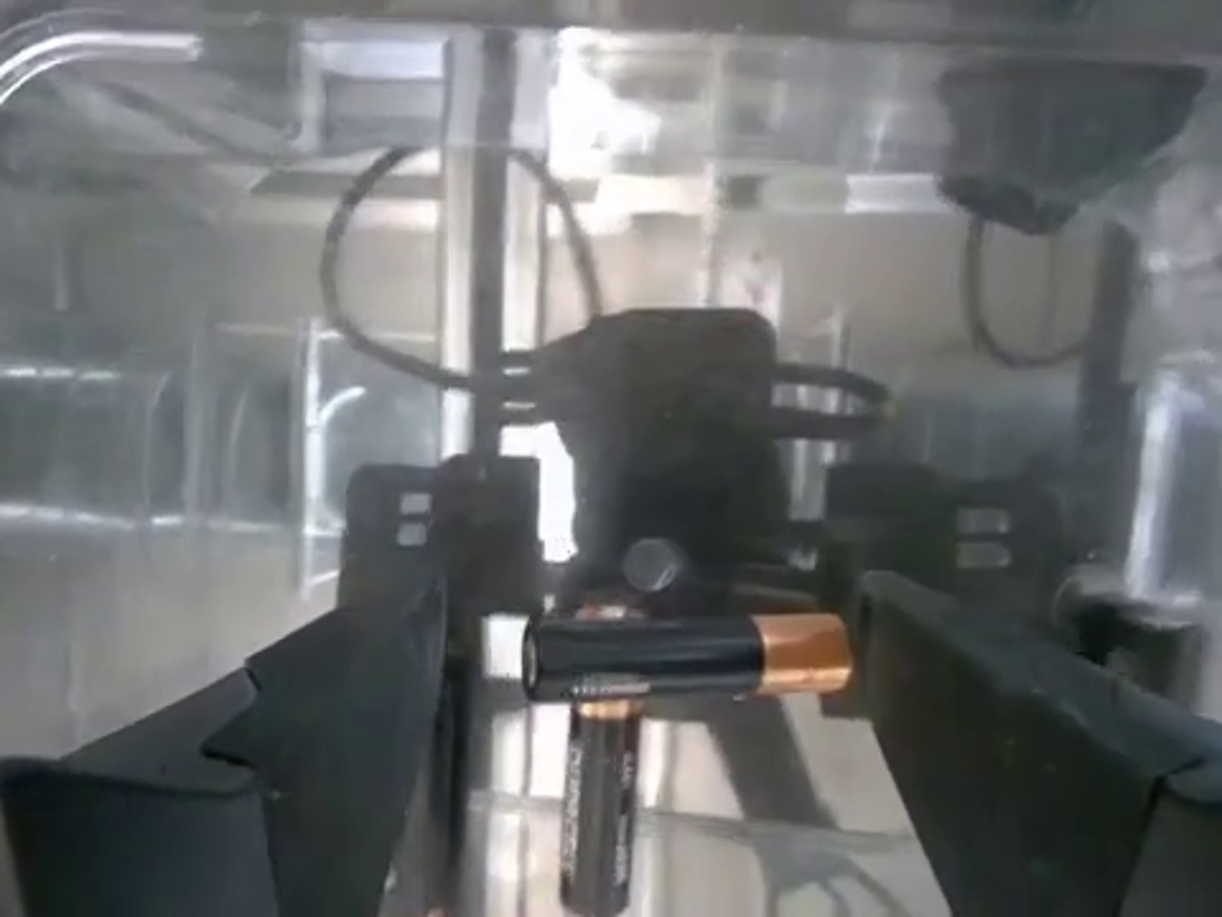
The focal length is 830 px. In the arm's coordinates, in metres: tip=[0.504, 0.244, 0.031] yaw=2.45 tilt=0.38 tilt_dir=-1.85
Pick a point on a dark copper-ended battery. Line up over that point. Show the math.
Dark copper-ended battery: pixel (765, 653)
Where the gripper would land: (658, 597)
Gap right in the picture ≈ 0.014 m
Gap up in the picture ≈ -0.004 m
Picture right, in the arm's axes = (cos(yaw), sin(yaw)) = (cos(2.45), sin(2.45)) = (-0.770, 0.638)
Picture up, in the arm's axes = (-sin(yaw), cos(yaw)) = (-0.638, -0.770)
Move = gap right · picture right + gap up · picture up = 0.014 · (-0.770, 0.638) + (-0.004) · (-0.638, -0.770) = (-0.008, 0.012) m
Target = tip + move = (0.504, 0.244) + (-0.008, 0.012) = (0.496, 0.256) m
Distance to move = √((-0.008)² + 0.012²) = 0.014 m
Already lined up (within 0.02 m)? 0.014 < 0.02, so yes
